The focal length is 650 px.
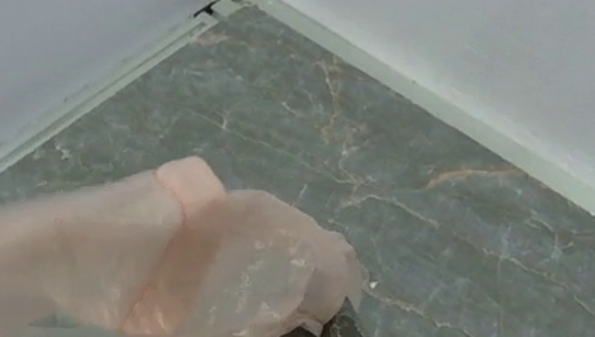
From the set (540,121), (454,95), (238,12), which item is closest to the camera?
(540,121)

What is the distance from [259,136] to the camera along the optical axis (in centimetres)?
55.1

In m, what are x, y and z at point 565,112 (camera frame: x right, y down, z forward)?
(0.197, -0.041, 0.474)

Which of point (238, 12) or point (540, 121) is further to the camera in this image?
point (238, 12)

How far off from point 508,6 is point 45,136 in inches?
15.58

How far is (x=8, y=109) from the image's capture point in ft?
2.03

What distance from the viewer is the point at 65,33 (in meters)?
0.63

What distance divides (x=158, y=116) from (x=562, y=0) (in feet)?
1.11

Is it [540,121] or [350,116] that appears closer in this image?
[540,121]

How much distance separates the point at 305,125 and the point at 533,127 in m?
0.18

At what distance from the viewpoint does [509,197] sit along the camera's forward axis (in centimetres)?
48.5

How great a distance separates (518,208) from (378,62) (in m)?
0.19

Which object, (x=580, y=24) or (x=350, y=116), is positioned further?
(x=350, y=116)

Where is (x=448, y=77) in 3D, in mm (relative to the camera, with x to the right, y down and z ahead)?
(127, -75, 549)

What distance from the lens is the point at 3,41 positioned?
0.59m

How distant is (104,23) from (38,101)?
0.328 feet

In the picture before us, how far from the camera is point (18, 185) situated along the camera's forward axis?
54.8 cm

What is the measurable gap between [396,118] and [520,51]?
0.12m

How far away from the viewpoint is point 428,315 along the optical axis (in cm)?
43.3

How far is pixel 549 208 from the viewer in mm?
475

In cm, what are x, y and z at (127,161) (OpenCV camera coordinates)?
(-14.1, -0.4, 55.1)

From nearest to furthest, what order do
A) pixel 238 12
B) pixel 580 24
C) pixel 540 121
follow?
pixel 580 24 → pixel 540 121 → pixel 238 12

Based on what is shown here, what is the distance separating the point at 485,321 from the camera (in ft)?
1.39
